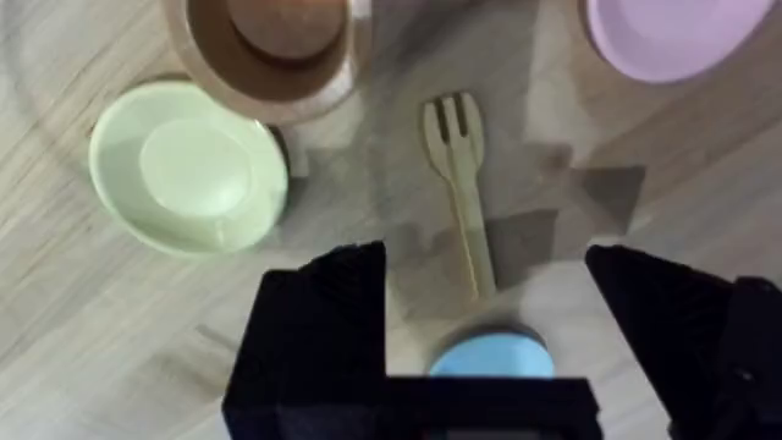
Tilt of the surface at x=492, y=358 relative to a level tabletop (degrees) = 10°
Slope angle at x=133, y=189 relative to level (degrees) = 28°
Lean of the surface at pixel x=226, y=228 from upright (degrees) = 65°
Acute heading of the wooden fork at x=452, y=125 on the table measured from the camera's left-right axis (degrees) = 73°
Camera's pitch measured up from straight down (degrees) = 29°
